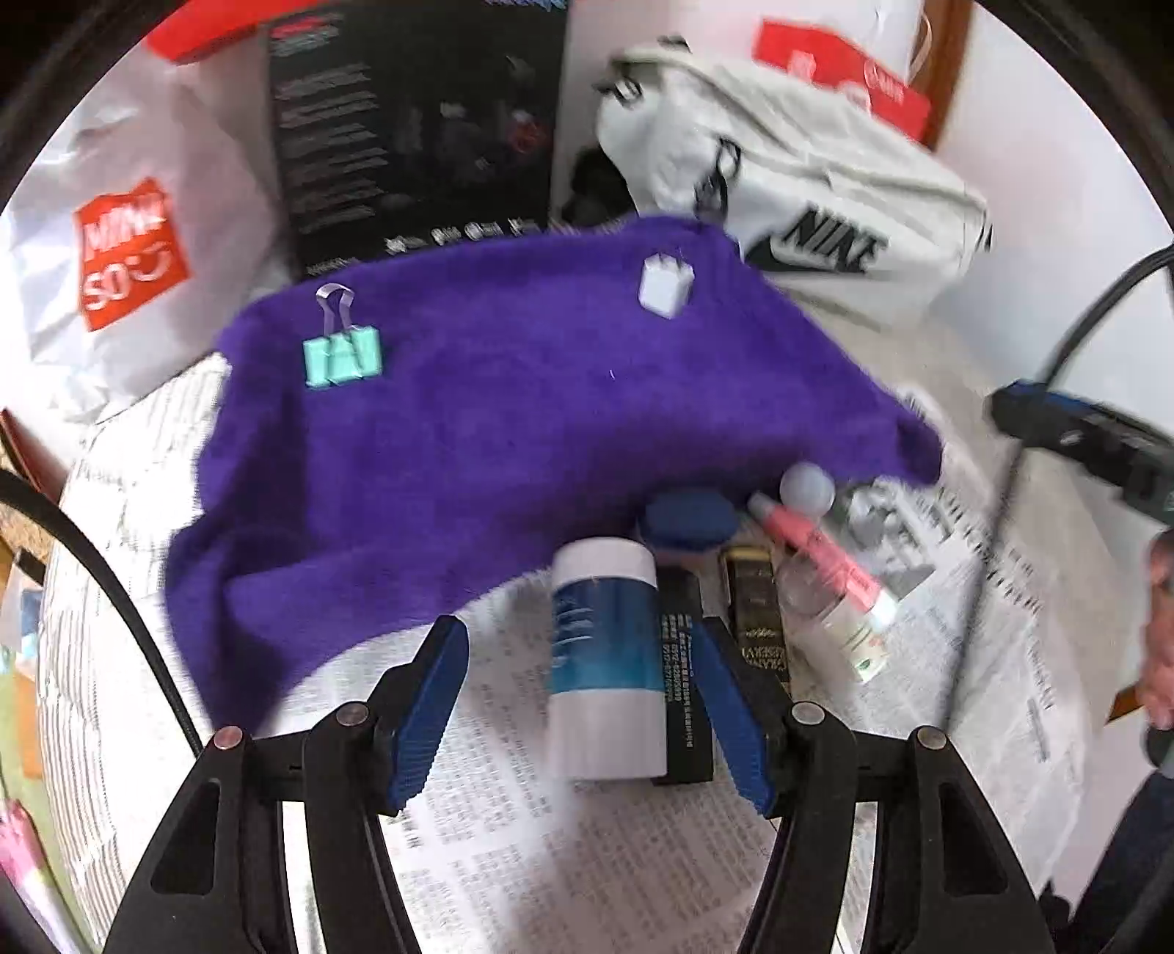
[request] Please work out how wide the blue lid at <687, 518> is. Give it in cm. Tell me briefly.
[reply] The blue lid at <687, 518> measures 2.2 cm across.
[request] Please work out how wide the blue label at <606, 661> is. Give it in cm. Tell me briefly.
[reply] The blue label at <606, 661> measures 3.2 cm across.
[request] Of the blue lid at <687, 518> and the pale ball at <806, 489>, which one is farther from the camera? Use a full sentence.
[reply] Comparing the pale ball at <806, 489> with the blue lid at <687, 518>, the object at greater depth is the pale ball.
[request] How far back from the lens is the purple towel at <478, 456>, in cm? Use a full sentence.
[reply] Measured from the camera, the purple towel at <478, 456> is 19.3 cm away.
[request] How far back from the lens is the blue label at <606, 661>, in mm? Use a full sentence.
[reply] The distance between the lens and the blue label at <606, 661> is 123 mm.
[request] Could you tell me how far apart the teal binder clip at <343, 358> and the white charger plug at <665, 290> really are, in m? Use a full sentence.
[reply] The teal binder clip at <343, 358> and the white charger plug at <665, 290> sit about 0.197 m from each other.
